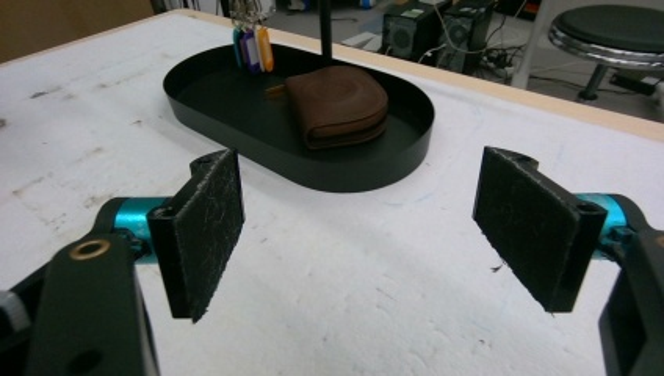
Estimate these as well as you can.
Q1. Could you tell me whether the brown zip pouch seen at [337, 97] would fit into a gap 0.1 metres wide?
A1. yes

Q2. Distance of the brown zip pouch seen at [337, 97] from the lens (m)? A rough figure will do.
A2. around 0.31 metres

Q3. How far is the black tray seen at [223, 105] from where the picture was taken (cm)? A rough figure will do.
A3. around 37 centimetres

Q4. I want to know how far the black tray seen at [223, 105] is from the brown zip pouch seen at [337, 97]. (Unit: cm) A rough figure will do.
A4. around 14 centimetres

